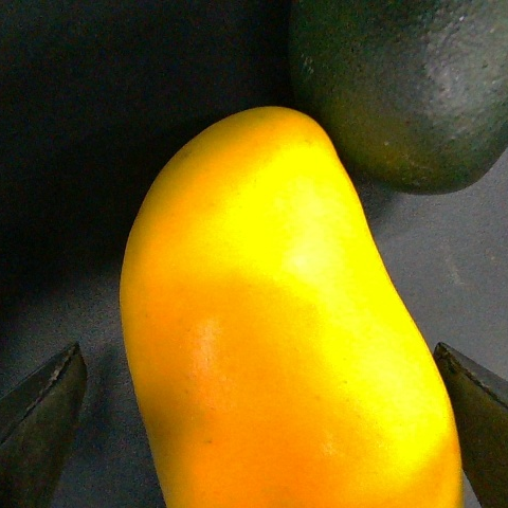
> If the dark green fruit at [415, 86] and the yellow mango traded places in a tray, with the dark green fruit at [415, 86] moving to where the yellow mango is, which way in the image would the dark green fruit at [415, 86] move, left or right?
Left.
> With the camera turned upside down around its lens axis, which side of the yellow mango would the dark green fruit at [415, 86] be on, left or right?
Left.
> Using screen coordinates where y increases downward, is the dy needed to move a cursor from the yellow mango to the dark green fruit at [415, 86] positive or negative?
Negative.
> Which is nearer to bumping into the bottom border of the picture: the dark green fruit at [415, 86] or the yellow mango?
The yellow mango.
